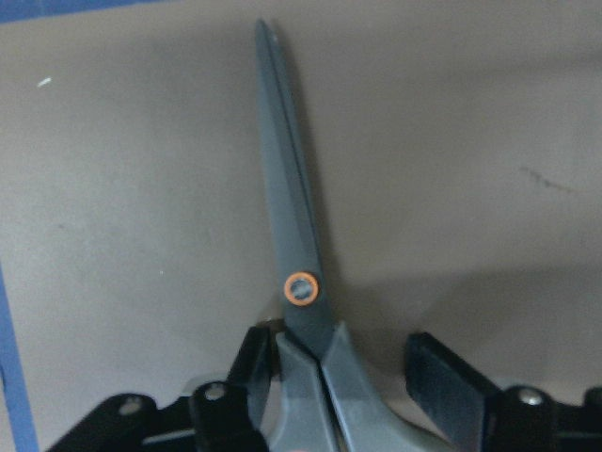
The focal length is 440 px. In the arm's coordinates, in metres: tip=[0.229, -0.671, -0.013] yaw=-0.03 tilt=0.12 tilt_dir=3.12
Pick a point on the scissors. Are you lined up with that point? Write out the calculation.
Scissors: at (293, 236)
Going straight down, the gripper lands at: (337, 383)
Offset right in the image ≈ -0.013 m
Offset up in the image ≈ 0.058 m
Image right, in the arm's axes = (cos(yaw), sin(yaw)) = (cos(-0.03), sin(-0.03)) = (1.000, -0.030)
Image up, in the arm's axes = (-sin(yaw), cos(yaw)) = (0.030, 1.000)
Move = offset right × image right + offset up × image up = -0.013 × (1.000, -0.030) + 0.058 × (0.030, 1.000) = (-0.011, 0.058) m
Target = tip + move = (0.229, -0.671) + (-0.011, 0.058) = (0.218, -0.613) m
Length of the move = √((-0.011)² + 0.058²) = 0.059 m
Lined up (within 0.02 m)? 0.059 ≥ 0.02, so no
